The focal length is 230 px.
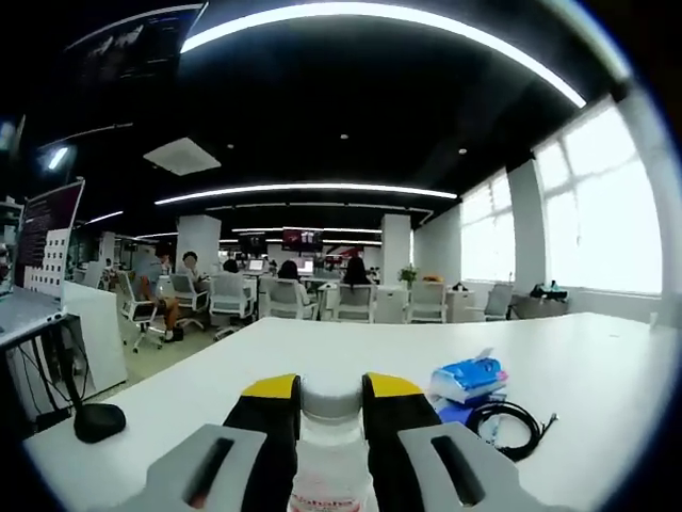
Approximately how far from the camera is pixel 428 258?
611.2 centimetres

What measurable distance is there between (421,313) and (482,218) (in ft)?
8.686

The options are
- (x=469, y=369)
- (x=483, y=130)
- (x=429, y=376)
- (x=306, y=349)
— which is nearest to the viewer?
(x=469, y=369)

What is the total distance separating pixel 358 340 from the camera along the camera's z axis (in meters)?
0.763

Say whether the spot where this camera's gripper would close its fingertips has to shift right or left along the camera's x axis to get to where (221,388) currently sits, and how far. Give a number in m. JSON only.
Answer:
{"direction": "left", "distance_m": 0.230}

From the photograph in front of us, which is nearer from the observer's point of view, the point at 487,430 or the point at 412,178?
the point at 487,430

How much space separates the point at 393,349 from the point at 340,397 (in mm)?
646

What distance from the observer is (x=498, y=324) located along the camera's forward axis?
92.9cm

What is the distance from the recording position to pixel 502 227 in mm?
3165

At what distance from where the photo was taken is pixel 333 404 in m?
0.089

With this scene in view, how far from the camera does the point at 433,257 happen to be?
594.5 cm

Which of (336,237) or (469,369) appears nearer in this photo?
(469,369)

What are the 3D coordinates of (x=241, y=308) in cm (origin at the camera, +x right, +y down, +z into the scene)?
(-148.0, 59.4, 315.2)

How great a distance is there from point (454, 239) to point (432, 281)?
8.249 ft

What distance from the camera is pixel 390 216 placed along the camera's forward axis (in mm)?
5862

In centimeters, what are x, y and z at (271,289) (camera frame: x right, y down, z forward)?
(-86.8, 25.6, 278.4)

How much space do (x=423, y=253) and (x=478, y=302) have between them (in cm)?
301.5

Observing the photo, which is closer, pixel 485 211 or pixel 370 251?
pixel 485 211

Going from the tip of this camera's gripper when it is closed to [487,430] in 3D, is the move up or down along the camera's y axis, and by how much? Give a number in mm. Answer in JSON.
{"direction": "down", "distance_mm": 194}

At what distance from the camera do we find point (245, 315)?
3.237m

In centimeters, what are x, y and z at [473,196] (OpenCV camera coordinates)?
(306.6, -165.5, 425.2)

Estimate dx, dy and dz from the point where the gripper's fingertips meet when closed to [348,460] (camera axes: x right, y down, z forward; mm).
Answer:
(16, 195, 87)

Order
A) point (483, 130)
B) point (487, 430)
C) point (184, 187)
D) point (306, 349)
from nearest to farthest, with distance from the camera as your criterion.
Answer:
point (487, 430) → point (306, 349) → point (483, 130) → point (184, 187)

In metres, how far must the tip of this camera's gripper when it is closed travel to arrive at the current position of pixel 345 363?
0.479

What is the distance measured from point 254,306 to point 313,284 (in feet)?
3.535

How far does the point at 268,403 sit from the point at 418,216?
21.997ft

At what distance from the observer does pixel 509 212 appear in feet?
9.576
